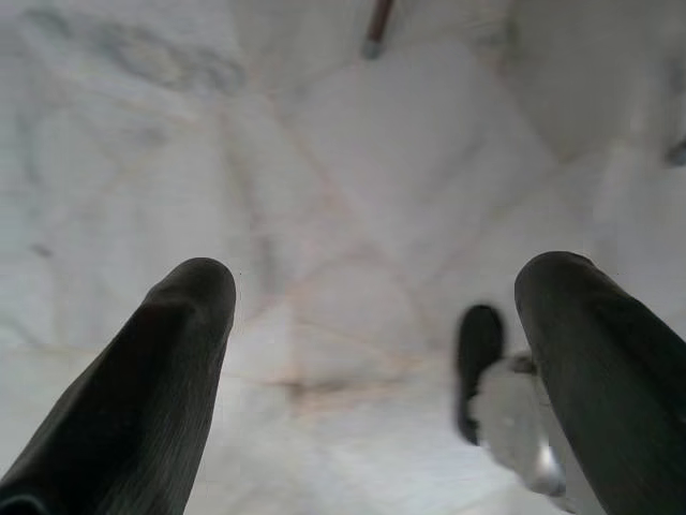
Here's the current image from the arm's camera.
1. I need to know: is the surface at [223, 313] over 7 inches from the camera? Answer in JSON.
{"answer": false}
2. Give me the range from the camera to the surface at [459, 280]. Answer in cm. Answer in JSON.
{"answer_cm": 60.9}
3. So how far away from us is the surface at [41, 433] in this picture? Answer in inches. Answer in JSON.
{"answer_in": 2.2}
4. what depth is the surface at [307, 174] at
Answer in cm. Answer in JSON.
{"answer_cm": 62.8}
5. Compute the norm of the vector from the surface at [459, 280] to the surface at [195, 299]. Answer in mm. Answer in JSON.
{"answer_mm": 562}
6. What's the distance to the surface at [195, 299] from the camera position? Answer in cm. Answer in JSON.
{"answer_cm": 8.0}
